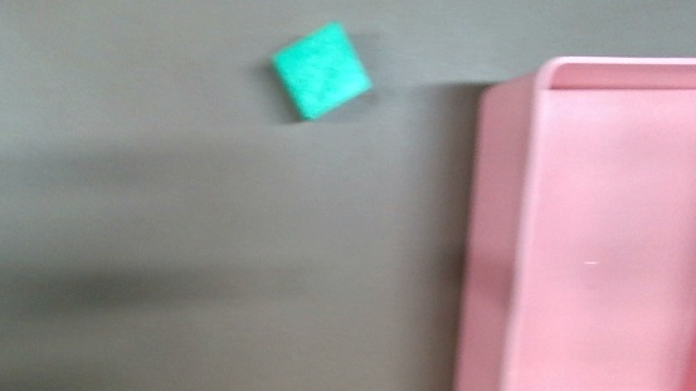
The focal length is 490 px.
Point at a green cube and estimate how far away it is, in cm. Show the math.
Pixel: (321, 68)
Edges: (301, 37), (339, 106)
Size in pixels = sqrt((339 - 301)**2 + (106 - 37)**2) = 79 px
True size ~ 5.0 cm
Depth = focal length * true size / size in pixels = 490 * 5.0 / 79 = 31.0 cm
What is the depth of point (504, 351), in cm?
34.0
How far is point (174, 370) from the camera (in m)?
0.426
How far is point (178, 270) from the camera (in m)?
0.403
